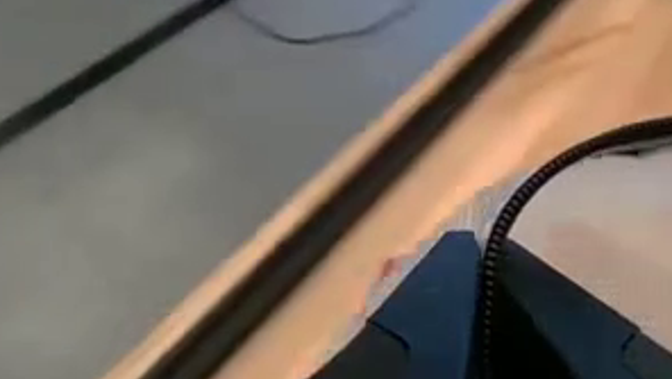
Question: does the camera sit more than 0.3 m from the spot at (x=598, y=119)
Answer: yes

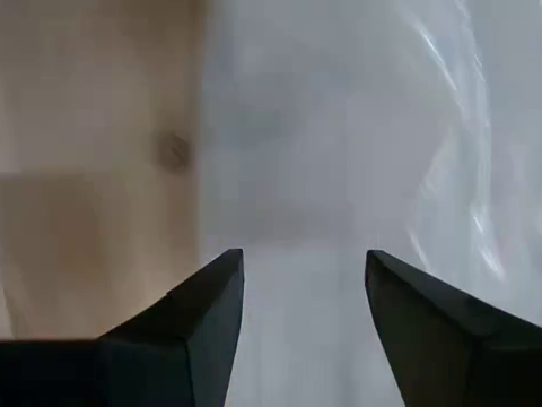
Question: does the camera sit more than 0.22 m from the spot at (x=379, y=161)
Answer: no

